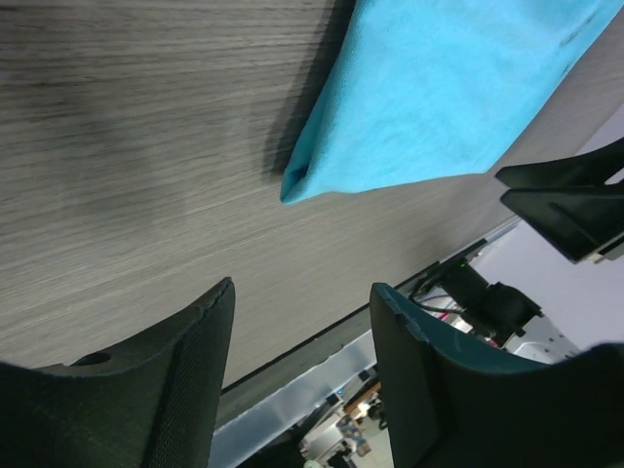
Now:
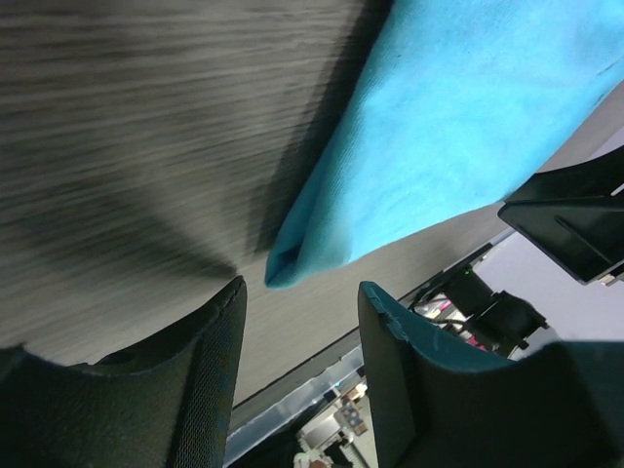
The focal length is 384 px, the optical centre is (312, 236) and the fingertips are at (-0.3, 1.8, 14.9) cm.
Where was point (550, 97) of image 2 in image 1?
[521, 60]
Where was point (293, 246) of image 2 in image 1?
[304, 164]
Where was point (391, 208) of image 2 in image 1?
[386, 141]
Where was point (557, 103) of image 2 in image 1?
[527, 69]
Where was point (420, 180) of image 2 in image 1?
[409, 120]
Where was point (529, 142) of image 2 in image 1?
[506, 108]
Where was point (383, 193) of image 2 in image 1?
[378, 121]
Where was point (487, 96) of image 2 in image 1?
[463, 43]
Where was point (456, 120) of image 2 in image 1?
[437, 62]
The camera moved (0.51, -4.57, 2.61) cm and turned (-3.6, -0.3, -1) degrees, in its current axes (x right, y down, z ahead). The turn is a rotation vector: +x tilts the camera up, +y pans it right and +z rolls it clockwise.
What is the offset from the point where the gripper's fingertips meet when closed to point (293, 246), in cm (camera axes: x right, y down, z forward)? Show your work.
Same point in image 1: (304, 164)
Lens distortion: small
Without the rotation = (304, 164) rotated by (3.6, 0.3, 1) degrees = (307, 139)
Parallax in y = 139 - 246 = -107 px
Pixels from centre = 139 - 236 = -97 px
Depth = (focal length · move down - pixels from centre · move ahead) / parallax = (384 · (-4.57) - (-97) · 2.61) / (-107) = (-1754.88 - (-253.17)) / (-107) = -1501.71 / (-107) = 14.0 cm
Right of the camera = (x - centre x) · depth / focal length = (293 - 312) · 14.0 / 384 = -0.7 cm
Down from the camera = (y - centre y) · depth / focal length = (246 - 236) · 14.0 / 384 = 0.4 cm
Offset = (right, down, depth) - fingertips = (-0.7, 0.4, 14.0) - (-0.3, 1.8, 14.9) = (-0.4, -1.4, -0.9) cm
Would the fingertips close on that exact spot? maybe
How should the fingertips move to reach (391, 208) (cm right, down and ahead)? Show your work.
Same point in image 1: (386, 141)
Lens distortion: small
Without the rotation = (386, 141) rotated by (3.6, 0.3, 1) degrees = (391, 116)
Parallax in y = 116 - 208 = -92 px
Pixels from centre = 116 - 236 = -120 px
Depth = (focal length · move down - pixels from centre · move ahead) / parallax = (384 · (-4.57) - (-120) · 2.61) / (-92) = (-1754.88 - (-313.2)) / (-92) = -1441.68 / (-92) = 15.7 cm
Right of the camera = (x - centre x) · depth / focal length = (391 - 312) · 15.7 / 384 = 3.2 cm
Down from the camera = (y - centre y) · depth / focal length = (208 - 236) · 15.7 / 384 = -1.1 cm
Offset = (right, down, depth) - fingertips = (3.2, -1.1, 15.7) - (-0.3, 1.8, 14.9) = (3.5, -2.9, 0.8) cm
Would the fingertips close on that exact spot? no
